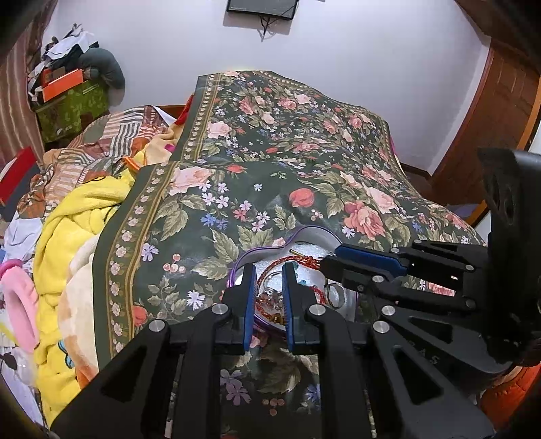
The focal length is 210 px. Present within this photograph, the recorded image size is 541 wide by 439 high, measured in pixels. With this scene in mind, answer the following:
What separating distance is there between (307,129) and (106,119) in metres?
0.869

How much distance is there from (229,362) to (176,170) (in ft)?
0.724

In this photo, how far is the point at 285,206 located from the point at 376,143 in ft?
2.086

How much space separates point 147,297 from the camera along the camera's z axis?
0.132m

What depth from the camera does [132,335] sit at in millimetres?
119

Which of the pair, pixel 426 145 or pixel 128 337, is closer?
pixel 128 337

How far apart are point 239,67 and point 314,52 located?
19.61 inches

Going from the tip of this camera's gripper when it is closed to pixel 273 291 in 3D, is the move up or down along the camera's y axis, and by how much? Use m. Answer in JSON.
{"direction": "down", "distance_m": 0.019}

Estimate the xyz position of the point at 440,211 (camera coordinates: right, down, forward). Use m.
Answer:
(0.336, -0.013, 0.314)

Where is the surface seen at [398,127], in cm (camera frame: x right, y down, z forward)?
(112.2, -79.6, 146.1)

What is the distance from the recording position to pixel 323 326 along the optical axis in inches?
2.65

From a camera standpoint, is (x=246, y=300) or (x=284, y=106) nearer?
(x=246, y=300)

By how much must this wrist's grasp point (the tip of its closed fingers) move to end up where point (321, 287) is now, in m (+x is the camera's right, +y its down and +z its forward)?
(0.039, 0.020, 0.024)

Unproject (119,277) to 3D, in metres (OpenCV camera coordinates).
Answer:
(-0.130, 0.051, 0.137)

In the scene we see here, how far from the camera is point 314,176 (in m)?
0.262

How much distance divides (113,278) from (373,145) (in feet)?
2.595

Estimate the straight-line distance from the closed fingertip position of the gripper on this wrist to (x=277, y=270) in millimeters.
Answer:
26

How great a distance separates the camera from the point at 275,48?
0.988 metres

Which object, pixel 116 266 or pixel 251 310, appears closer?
pixel 251 310

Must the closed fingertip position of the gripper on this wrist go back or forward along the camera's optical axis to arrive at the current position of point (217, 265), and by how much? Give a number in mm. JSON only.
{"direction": "forward", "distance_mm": 37}

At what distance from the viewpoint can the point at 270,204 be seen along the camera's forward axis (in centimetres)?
22.1

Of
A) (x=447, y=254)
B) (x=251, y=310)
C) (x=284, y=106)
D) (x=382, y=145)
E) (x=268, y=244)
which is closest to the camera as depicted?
(x=251, y=310)

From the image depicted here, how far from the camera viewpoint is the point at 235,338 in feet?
0.212

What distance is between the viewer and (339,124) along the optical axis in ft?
1.945

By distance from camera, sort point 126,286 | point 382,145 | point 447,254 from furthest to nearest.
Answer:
point 382,145, point 126,286, point 447,254

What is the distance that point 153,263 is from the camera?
0.500 ft

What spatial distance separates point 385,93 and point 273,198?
5.349 feet
